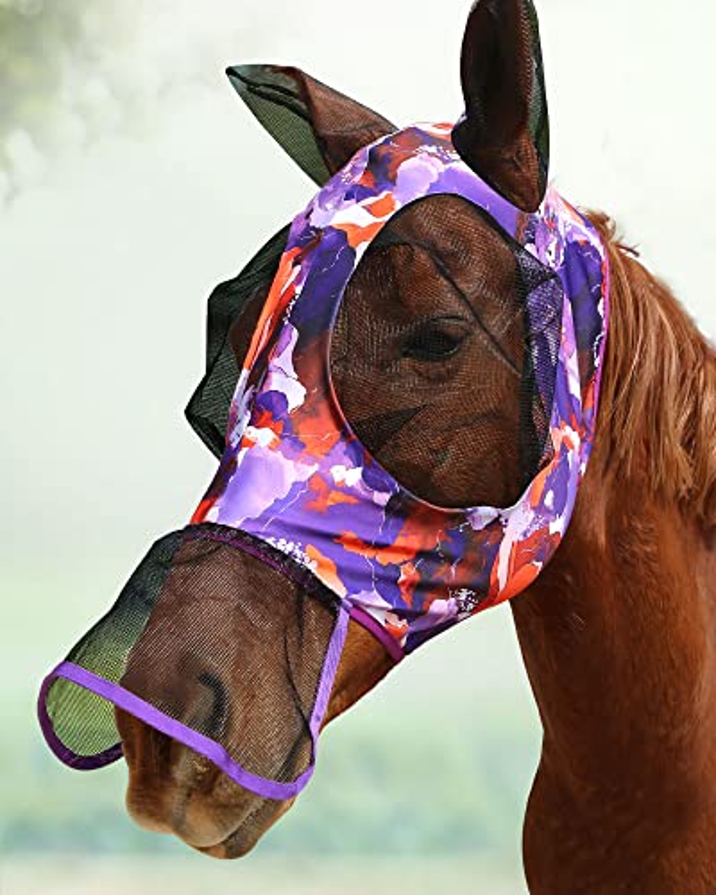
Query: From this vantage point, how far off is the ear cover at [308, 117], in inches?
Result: Around 88.0 in.
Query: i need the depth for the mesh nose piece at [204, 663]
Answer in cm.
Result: Around 184.0 cm.
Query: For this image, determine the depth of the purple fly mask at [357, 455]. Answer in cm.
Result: Around 194.4 cm.
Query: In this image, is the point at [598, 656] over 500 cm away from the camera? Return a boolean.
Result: False
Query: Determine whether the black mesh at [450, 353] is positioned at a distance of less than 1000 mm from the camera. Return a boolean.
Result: False
